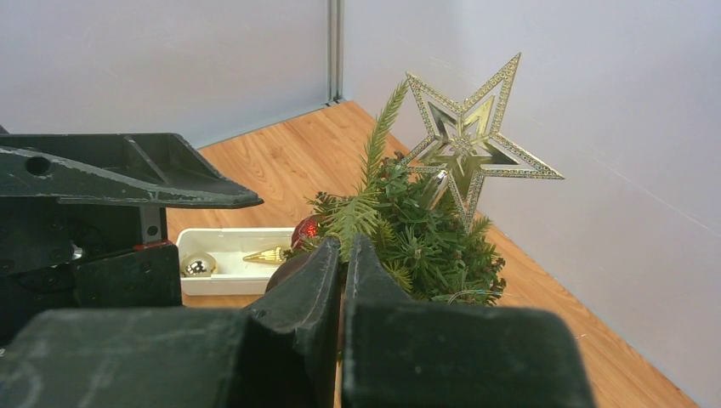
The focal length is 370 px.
depth reading for the point at (621, 286) (mm) = 545
depth of the point at (71, 147) (mm) = 159
distance from the point at (71, 147) to the point at (698, 99) (mm) = 557
the point at (698, 99) distance to camera (mm) = 394
the point at (597, 137) depth (from camera) (mm) = 495
nearer of the point at (233, 19) and the point at (581, 134) = point at (581, 134)
